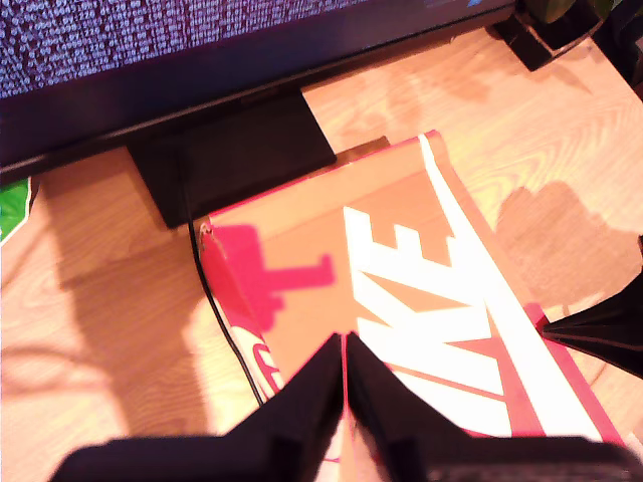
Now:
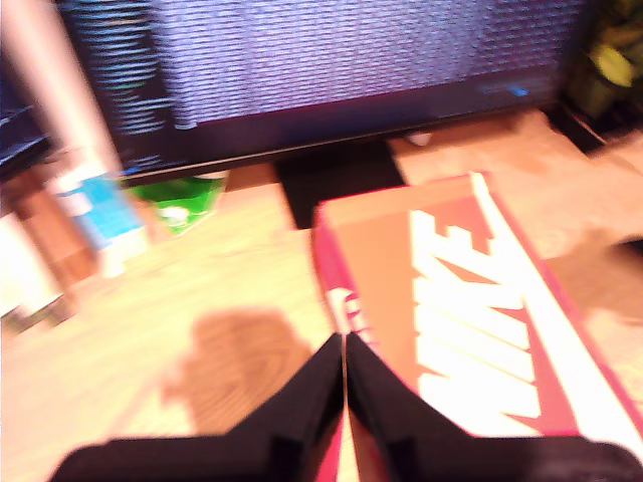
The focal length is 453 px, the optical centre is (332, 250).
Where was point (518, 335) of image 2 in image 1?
[489, 375]
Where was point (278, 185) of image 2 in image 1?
[130, 155]
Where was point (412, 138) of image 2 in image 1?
hidden
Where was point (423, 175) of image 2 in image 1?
[337, 116]
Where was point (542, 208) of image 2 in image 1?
[483, 149]
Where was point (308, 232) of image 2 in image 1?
[186, 230]
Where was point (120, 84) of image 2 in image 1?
out of view
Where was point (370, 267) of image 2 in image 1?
[290, 316]
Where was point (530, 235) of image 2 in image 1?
[473, 189]
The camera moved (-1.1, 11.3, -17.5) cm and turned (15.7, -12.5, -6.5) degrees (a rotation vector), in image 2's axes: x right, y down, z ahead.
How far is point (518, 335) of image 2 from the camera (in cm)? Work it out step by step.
Same point in image 1: (489, 375)
Lens distortion: small
Corrected for the turn = (489, 375) rotated by (-15.7, 12.5, 6.5) degrees = (616, 578)
Disparity in y = 578 - 335 = 243 px
Pixels from centre = 578 - 250 = 328 px
Depth = (focal length * move down - pixels from centre * move ahead) / disparity = (453 * 11.3 - 328 * (-17.5)) / 243 = (5118.9 - (-5740)) / 243 = 10858.9 / 243 = 44.7 cm
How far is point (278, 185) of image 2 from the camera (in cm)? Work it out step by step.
Same point in image 1: (130, 155)
Lens distortion: small
Corrected for the turn = (130, 155) rotated by (-15.7, 12.5, 6.5) degrees = (247, 268)
Disparity in y = 268 - 185 = 83 px
Pixels from centre = 268 - 250 = 18 px
Depth = (focal length * move down - pixels from centre * move ahead) / disparity = (453 * 11.3 - 18 * (-17.5)) / 83 = (5118.9 - (-315)) / 83 = 5433.9 / 83 = 65.5 cm
